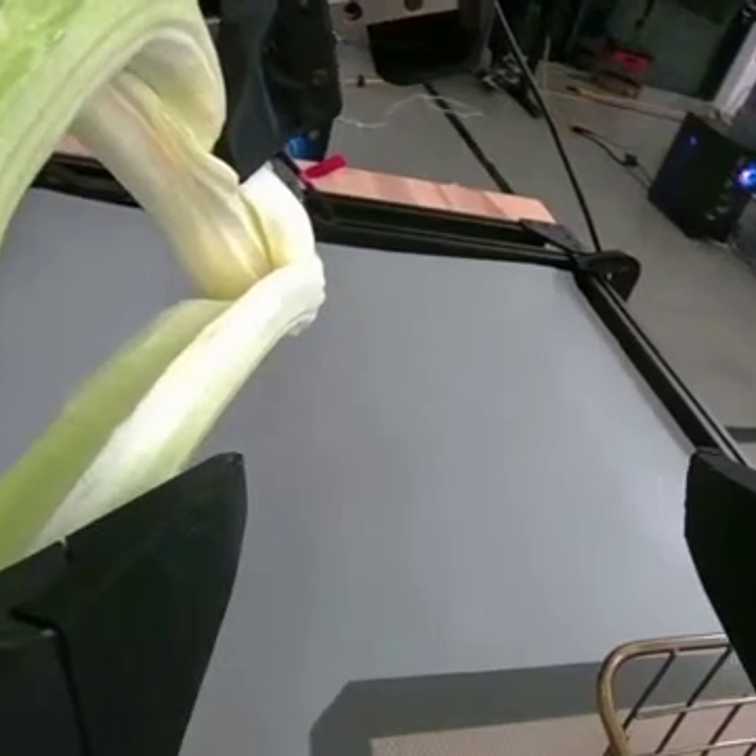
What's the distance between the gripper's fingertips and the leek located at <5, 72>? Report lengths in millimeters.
88 mm
